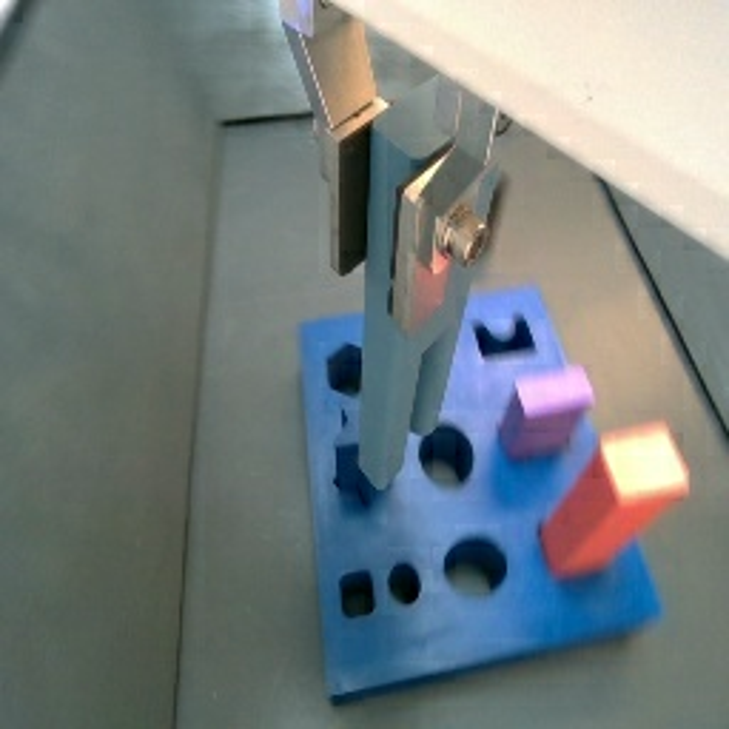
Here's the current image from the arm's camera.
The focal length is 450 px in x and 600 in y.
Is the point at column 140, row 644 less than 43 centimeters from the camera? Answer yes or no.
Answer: Yes
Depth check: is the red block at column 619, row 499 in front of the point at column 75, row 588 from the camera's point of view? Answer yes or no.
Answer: Yes
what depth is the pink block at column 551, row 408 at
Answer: 30.7 centimeters
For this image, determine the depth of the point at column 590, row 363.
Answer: 44.6 centimeters
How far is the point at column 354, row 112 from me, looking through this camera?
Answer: 12.8 centimeters
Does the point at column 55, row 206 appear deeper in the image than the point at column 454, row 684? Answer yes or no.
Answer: Yes
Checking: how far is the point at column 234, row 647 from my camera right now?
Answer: 33.3 centimeters
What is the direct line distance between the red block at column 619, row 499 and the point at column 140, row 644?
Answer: 31.3 centimeters
